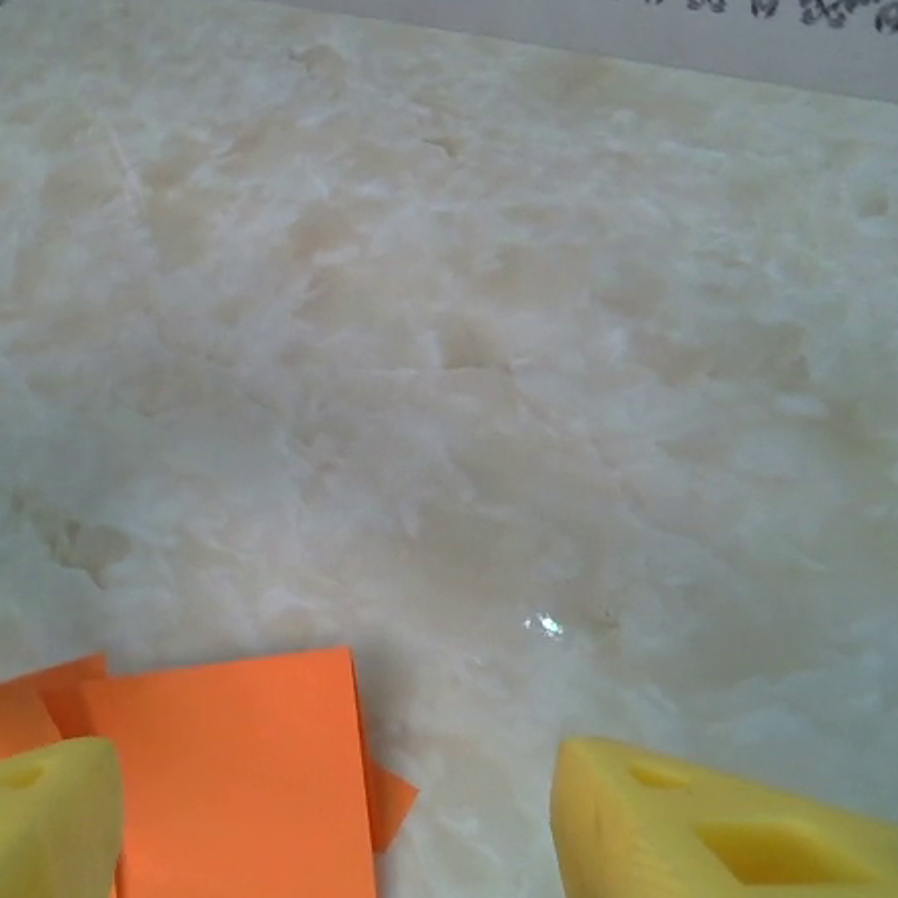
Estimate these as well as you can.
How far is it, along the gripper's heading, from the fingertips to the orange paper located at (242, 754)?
approx. 142 millimetres
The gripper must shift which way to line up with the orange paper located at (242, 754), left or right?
left
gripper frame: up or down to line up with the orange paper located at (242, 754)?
down
